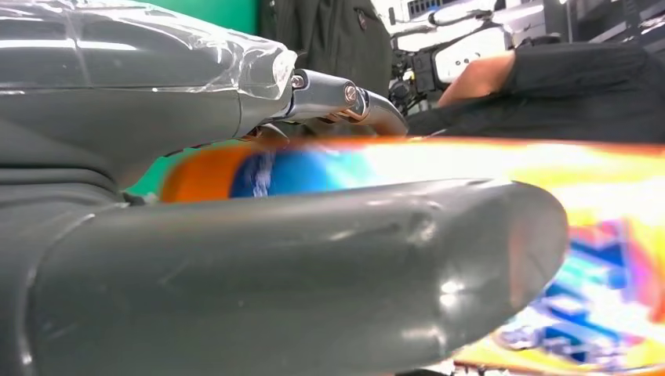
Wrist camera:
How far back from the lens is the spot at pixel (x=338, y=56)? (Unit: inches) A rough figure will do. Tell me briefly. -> About 21 in.
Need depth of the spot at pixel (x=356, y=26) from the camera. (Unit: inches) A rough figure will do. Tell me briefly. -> 22 in.
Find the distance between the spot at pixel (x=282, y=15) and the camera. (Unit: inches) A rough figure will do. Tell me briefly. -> 22 in or so.
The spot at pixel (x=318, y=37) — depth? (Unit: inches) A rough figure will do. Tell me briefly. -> 21 in or so.
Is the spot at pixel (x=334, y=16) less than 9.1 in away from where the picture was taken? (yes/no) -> no
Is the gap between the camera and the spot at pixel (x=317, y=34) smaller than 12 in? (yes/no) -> no
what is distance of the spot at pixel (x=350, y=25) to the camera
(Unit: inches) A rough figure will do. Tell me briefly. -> That's 22 in.
